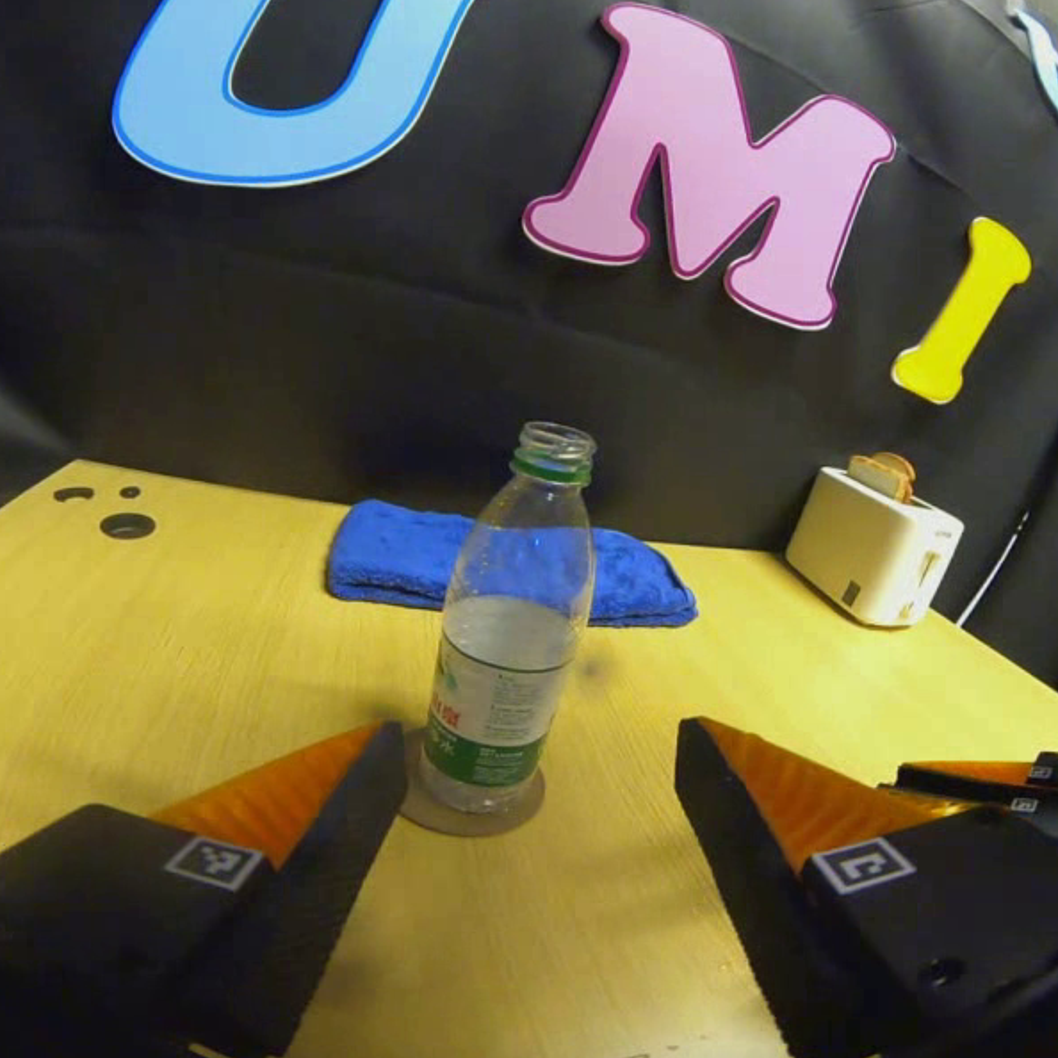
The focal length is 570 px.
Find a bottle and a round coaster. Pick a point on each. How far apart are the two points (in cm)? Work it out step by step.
Bottle: pixel (519, 597), depth ≈ 20.4 cm
Round coaster: pixel (431, 814), depth ≈ 22.8 cm
Offset across the image ≈ 14.6 cm
Depth offset = 22.8 − 20.4 = 2.4 cm
Straight-line distance = √(offset across the image² + depth offset²) = √(14.6² + 2.4²) = 14.8 cm
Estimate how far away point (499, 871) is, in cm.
20.3
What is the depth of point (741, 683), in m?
0.410
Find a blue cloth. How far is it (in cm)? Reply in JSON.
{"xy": [392, 553], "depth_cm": 45.1}
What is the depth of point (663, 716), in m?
0.350
